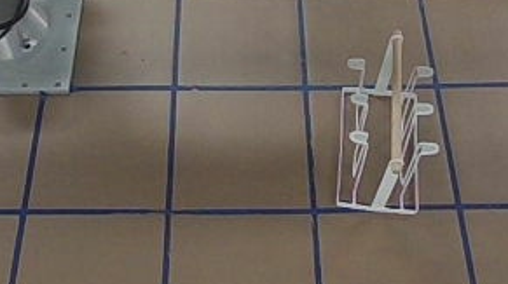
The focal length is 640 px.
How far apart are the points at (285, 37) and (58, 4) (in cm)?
45.0
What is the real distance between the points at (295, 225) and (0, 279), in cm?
47.3
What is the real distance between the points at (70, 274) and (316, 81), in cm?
54.5
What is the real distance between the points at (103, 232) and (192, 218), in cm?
14.6
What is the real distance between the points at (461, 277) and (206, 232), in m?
0.406
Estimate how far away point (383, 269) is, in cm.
101.0
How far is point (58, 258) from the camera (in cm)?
102.7
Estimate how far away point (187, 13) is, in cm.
126.7
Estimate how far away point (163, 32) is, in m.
1.247
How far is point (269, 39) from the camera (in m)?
1.235
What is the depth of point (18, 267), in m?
1.020
